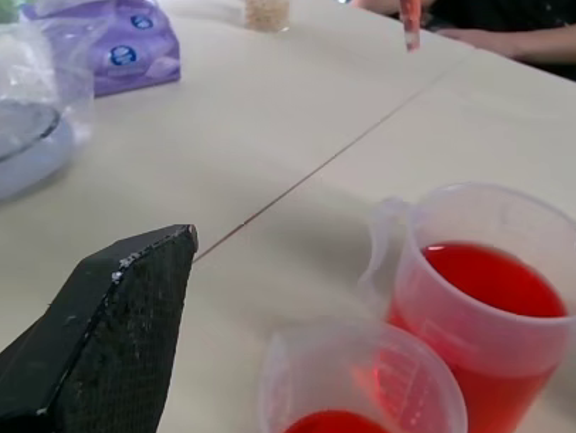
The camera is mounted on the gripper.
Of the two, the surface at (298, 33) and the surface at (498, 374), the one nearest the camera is the surface at (498, 374).
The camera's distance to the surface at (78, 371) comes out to 63 millimeters.
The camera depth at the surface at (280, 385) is 236 millimeters.
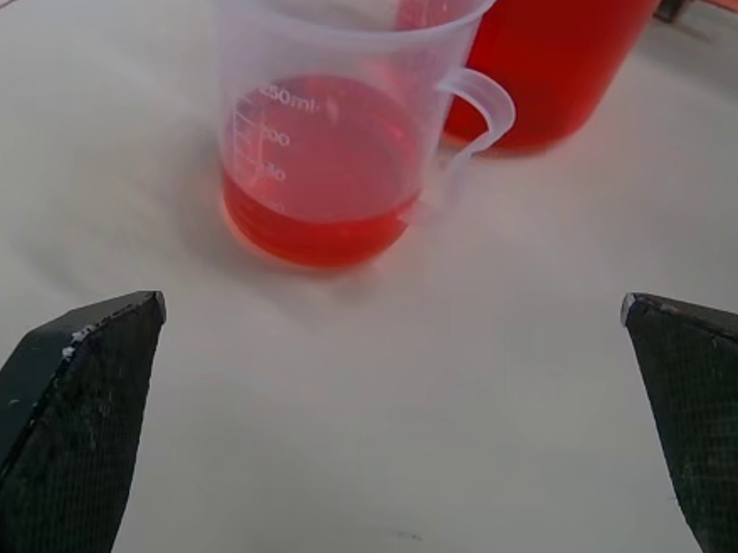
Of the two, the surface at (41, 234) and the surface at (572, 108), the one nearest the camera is the surface at (41, 234).
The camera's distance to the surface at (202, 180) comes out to 216 millimeters.
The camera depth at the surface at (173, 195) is 211 millimeters.
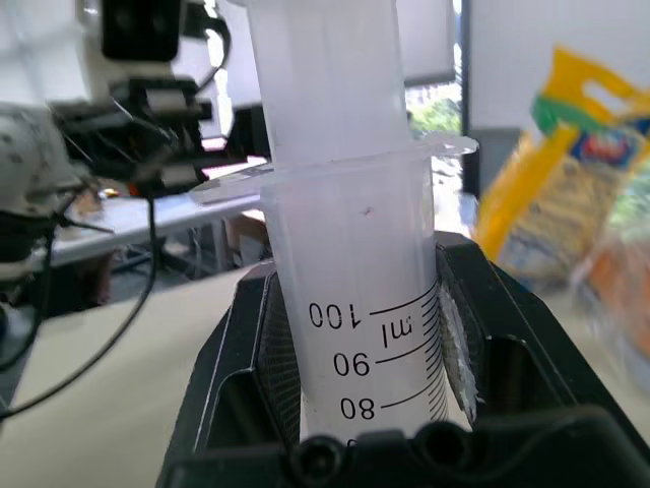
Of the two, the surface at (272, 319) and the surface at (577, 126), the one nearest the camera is the surface at (272, 319).
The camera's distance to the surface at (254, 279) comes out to 86 millimeters.
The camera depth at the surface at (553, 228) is 404 millimeters.
